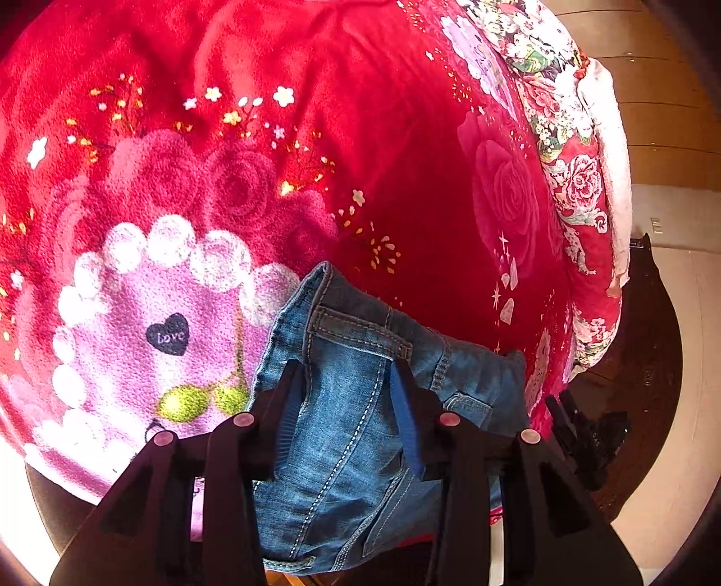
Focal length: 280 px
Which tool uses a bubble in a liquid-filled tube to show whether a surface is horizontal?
A spirit level
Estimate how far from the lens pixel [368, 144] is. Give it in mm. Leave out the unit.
157
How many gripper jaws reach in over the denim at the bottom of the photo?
Two
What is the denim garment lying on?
A red flower-patterned blanket
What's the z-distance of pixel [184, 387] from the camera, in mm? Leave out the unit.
100
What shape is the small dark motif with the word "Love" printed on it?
It is shaped like a heart.
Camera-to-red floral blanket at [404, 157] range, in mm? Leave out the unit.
177
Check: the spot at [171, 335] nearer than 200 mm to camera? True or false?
true
